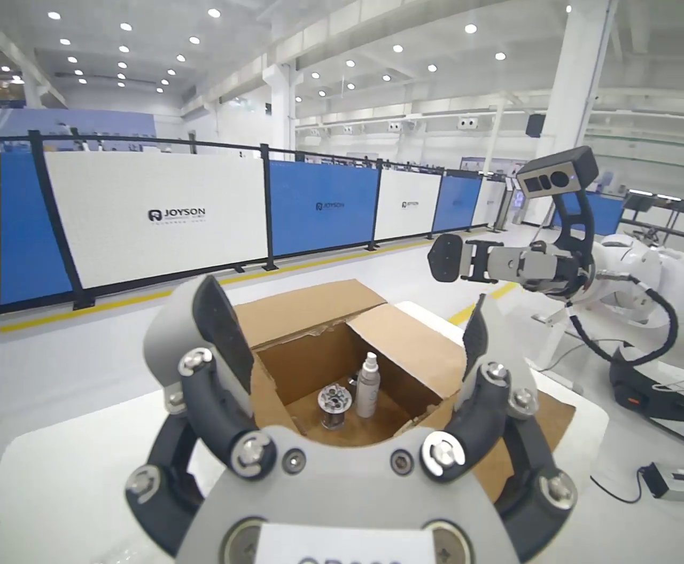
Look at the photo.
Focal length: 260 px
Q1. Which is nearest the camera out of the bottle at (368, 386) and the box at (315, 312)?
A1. the bottle

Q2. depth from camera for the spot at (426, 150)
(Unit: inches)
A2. 259.4 inches

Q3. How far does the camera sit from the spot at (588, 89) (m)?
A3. 4.684 meters

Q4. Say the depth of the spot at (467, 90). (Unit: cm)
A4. 607.3 centimeters

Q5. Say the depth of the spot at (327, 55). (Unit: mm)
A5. 5981 millimeters

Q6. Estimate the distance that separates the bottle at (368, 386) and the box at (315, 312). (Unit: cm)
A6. 16.9 centimeters

